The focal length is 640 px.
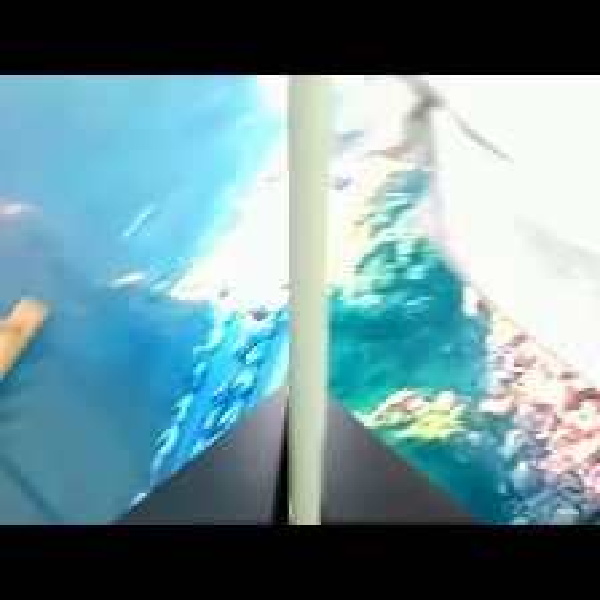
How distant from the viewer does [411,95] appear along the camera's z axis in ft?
1.358

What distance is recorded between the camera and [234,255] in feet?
1.397

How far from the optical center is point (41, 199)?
0.441m

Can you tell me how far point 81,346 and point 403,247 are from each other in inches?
8.81

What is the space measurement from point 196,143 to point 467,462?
274 millimetres

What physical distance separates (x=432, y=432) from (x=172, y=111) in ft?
0.895

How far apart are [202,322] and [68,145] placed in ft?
0.502

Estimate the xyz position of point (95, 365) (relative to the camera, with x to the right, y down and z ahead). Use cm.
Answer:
(-12.4, 3.7, 43.2)

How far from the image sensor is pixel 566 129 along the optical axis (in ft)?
1.320

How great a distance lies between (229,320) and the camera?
0.425m

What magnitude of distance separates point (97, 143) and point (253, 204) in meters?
0.116

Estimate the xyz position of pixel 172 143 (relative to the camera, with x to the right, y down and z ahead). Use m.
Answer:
(-0.072, -0.112, 0.430)

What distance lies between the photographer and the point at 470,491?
41.5 centimetres

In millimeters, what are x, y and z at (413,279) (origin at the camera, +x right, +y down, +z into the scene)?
(87, -20, 416)

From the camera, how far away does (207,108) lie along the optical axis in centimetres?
42.7

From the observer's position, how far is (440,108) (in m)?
0.411

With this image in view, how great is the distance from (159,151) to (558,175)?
0.258 m

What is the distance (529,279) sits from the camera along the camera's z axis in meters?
0.404
